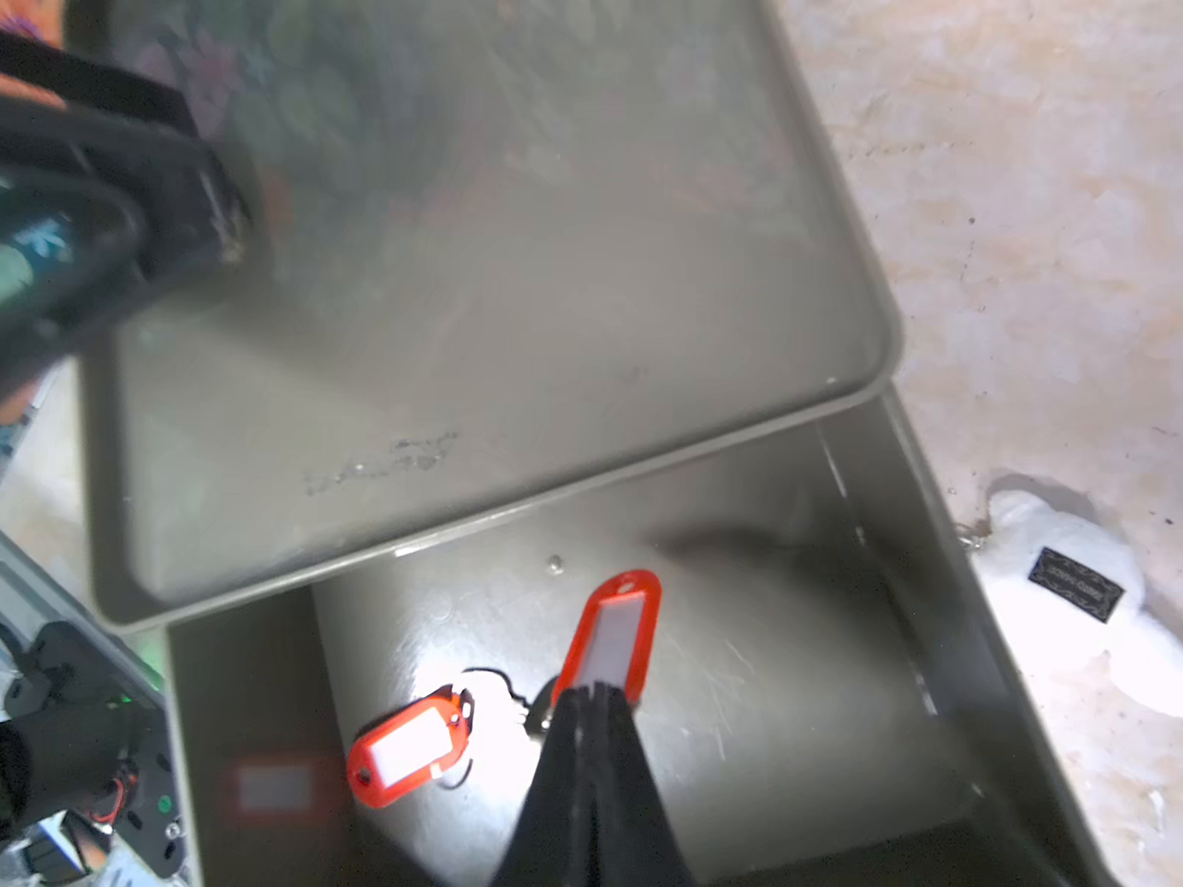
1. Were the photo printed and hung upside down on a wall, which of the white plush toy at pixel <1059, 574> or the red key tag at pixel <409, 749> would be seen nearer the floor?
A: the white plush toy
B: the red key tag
A
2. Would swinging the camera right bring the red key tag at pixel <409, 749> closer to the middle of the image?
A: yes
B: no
B
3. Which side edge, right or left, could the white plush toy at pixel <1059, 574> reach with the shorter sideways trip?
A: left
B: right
B
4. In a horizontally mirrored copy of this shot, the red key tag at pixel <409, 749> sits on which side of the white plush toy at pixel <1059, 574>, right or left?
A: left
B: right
B
